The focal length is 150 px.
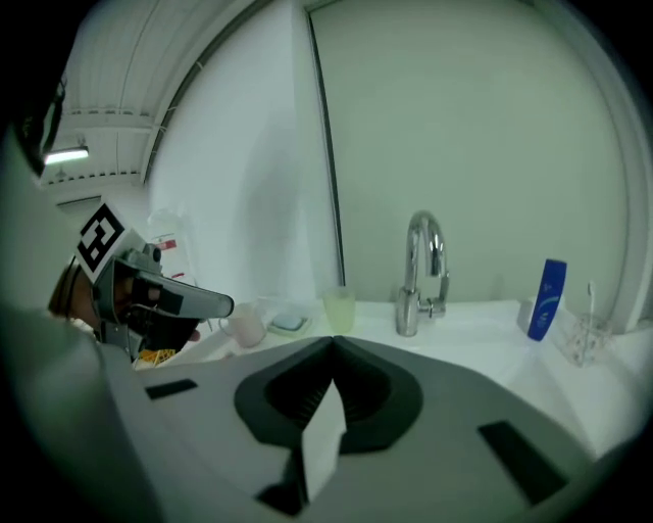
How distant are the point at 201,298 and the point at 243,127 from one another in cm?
69.6

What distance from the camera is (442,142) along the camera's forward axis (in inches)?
13.44

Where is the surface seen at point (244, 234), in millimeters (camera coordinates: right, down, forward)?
(-339, -97, 554)

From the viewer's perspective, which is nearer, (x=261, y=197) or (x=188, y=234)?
(x=261, y=197)

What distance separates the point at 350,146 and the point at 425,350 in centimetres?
62.9

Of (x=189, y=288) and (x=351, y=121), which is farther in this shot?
(x=351, y=121)

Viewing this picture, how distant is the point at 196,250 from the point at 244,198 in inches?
26.08

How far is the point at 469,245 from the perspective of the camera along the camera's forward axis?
376mm

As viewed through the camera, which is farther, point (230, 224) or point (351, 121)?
point (230, 224)

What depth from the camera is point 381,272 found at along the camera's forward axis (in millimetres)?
511

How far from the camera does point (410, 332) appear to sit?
0.989 ft

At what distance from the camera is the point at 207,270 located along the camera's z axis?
2.586 ft

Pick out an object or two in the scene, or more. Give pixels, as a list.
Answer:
- cup [581,341]

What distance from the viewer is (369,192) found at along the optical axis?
18.64 inches

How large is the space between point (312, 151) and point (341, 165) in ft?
0.37

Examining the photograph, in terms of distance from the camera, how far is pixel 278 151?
16.22 inches

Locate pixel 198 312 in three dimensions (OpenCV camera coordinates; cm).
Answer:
(-12.6, 5.0, 11.5)

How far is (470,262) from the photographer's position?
0.38m
